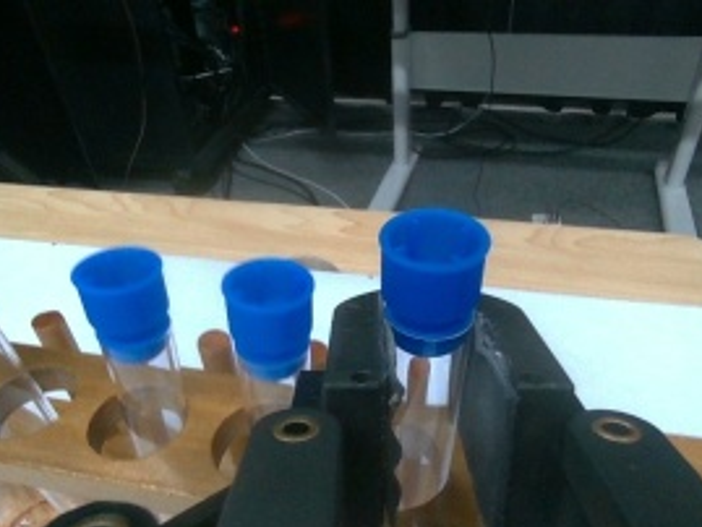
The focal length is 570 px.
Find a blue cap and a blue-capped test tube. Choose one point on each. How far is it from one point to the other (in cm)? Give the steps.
Blue cap: at (270, 283), depth ≈ 10.2 cm
Blue-capped test tube: at (121, 275), depth ≈ 10.8 cm
Gap across the image ≈ 3.0 cm
Depth gap = 10.8 − 10.2 = 0.6 cm
Straight-line distance = √(gap across the image² + depth gap²) = √(3.0² + 0.6²) = 3.1 cm
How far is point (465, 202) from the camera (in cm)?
156.1
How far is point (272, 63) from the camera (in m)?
1.95
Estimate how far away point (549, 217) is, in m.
1.48
